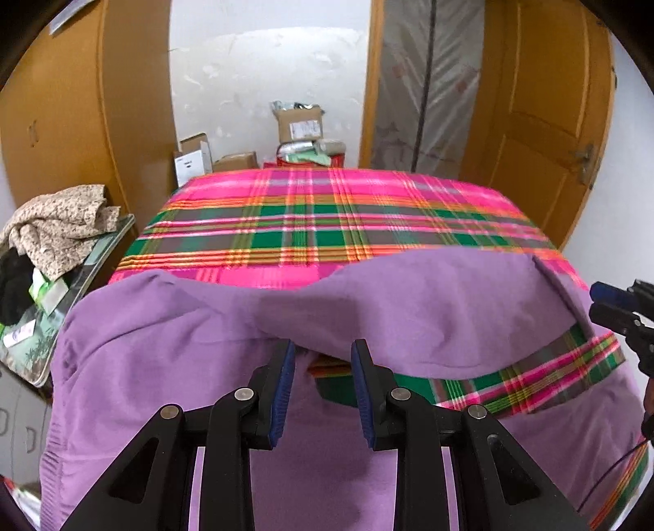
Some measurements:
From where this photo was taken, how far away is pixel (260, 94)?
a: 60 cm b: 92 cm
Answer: b
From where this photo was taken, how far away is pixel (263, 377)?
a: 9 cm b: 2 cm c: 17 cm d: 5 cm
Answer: a
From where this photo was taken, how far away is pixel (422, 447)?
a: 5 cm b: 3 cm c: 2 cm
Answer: a
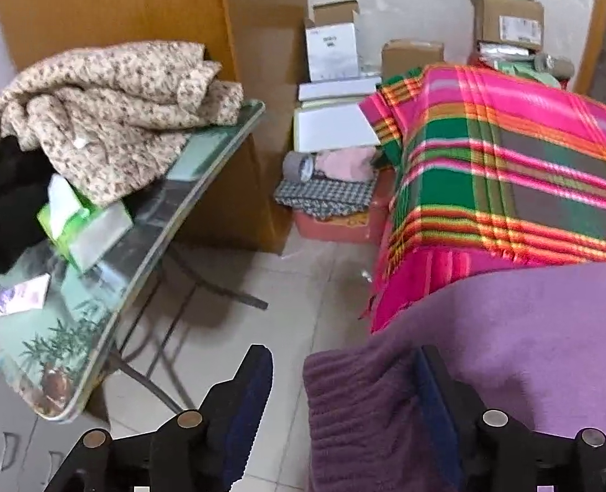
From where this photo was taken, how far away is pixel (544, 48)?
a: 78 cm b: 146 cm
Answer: a
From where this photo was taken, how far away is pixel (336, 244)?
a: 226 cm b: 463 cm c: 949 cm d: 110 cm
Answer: d
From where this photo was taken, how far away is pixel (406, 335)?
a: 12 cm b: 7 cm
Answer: a
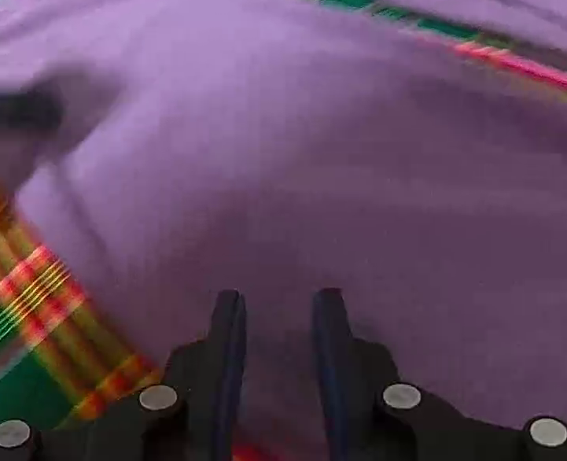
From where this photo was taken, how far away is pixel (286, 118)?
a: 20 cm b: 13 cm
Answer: a
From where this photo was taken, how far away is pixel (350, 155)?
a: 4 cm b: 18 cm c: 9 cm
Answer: b
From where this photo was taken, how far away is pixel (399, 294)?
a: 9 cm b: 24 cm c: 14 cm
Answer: c
